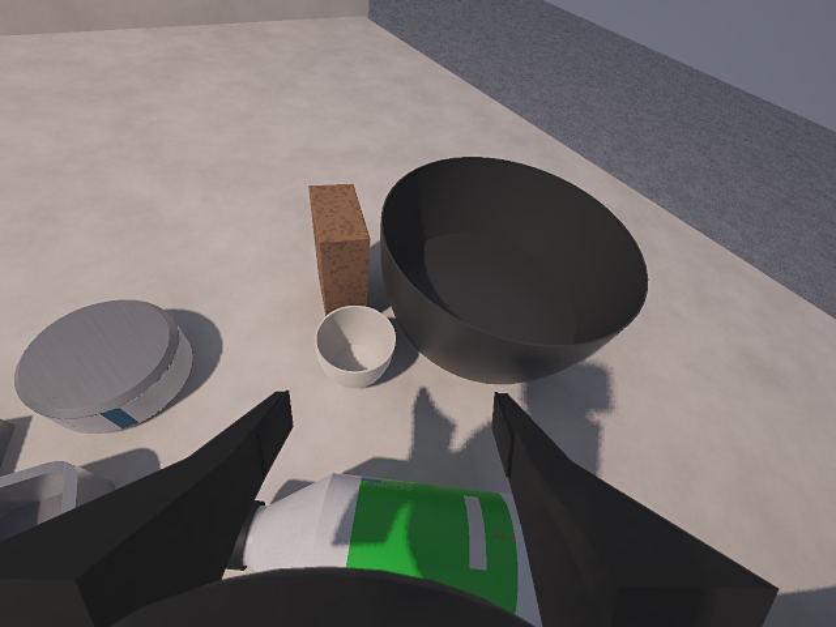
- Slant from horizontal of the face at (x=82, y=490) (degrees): 89°
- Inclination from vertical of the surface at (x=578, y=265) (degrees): 14°
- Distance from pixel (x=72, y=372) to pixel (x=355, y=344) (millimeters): 172 mm
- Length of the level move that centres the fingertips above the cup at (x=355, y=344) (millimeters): 86 mm
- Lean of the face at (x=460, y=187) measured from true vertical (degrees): 6°
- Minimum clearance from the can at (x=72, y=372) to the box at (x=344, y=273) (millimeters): 98 mm
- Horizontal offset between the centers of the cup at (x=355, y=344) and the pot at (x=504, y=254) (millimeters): 137 mm
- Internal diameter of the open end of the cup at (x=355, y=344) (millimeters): 52 mm
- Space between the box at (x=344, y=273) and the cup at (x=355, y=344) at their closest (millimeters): 12 mm
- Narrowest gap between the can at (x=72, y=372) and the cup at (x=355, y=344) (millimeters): 88 mm
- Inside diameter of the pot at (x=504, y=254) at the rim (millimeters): 201 mm
